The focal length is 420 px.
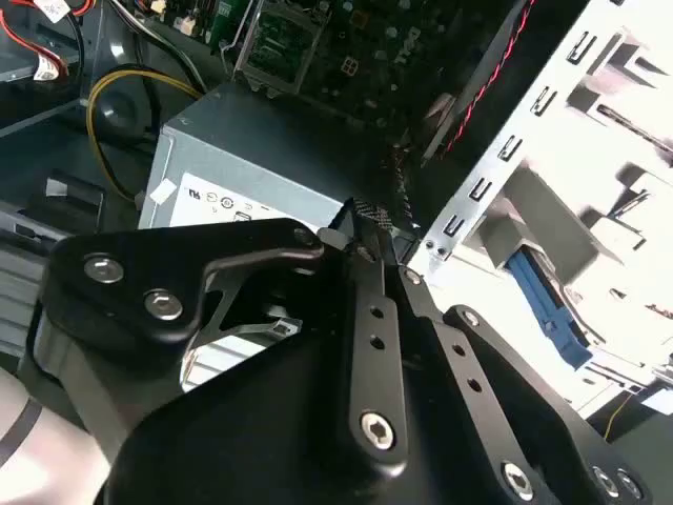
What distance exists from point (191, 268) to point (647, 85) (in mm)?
368

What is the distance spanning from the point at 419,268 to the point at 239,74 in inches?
7.40

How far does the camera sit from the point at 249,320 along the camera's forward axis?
10.6cm

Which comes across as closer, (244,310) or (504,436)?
(504,436)

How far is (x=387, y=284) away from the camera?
4.91 inches

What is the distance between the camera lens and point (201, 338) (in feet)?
0.30

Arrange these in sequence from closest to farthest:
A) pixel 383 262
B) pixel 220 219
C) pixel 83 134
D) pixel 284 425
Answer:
pixel 284 425, pixel 383 262, pixel 220 219, pixel 83 134

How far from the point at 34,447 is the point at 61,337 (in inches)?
16.63

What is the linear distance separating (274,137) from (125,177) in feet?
0.50

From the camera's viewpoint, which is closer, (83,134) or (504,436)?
(504,436)

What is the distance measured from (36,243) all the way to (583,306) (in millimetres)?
358

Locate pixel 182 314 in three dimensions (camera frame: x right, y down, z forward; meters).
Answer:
(-0.026, 0.011, 0.072)

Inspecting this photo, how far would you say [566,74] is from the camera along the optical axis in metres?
0.16

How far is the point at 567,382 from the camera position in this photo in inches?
20.07

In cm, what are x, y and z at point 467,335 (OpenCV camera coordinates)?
(3.5, 2.2, 11.1)

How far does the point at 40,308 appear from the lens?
7.3 centimetres

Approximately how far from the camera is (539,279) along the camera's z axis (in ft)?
1.07

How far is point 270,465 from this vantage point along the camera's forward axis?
0.06m

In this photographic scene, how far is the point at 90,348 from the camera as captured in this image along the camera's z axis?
0.07 meters

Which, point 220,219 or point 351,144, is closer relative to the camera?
point 220,219

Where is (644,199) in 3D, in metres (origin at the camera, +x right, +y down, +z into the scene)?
(0.266, -0.044, 0.354)

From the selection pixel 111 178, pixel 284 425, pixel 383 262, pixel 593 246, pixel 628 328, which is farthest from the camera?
pixel 628 328

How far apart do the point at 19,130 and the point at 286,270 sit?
29.7 centimetres
